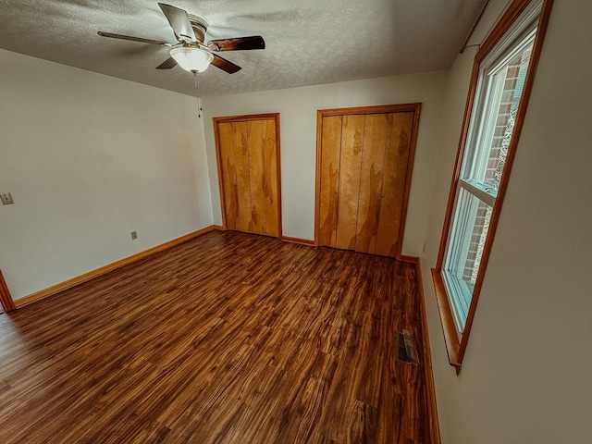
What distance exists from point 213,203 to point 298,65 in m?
2.89

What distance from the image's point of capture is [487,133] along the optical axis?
1409mm

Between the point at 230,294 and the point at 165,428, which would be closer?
the point at 165,428

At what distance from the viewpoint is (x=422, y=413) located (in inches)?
53.1

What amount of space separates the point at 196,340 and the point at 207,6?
233 centimetres

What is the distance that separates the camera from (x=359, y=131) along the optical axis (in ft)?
9.82

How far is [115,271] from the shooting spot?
296 centimetres

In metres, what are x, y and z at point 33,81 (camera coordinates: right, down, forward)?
(-2.48, -1.32, 2.20)

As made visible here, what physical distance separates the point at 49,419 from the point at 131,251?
2.17 metres

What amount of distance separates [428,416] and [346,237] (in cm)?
231

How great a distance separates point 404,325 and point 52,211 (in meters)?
3.66

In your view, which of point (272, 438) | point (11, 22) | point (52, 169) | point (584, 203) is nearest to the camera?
point (584, 203)

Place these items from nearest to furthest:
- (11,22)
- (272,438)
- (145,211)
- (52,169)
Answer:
(272,438) → (11,22) → (52,169) → (145,211)

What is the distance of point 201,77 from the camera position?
8.90 feet

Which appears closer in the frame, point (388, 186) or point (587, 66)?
point (587, 66)

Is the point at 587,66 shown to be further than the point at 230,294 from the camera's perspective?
No

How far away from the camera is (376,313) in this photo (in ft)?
7.07

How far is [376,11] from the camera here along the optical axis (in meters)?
1.46

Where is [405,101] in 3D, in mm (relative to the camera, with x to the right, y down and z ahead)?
(1278, -1407, 2711)

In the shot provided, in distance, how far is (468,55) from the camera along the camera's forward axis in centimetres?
171

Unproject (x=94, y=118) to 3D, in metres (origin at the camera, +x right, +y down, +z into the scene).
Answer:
(-2.30, -1.18, 2.65)

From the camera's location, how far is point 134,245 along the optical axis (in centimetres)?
321

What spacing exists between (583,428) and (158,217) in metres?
4.01
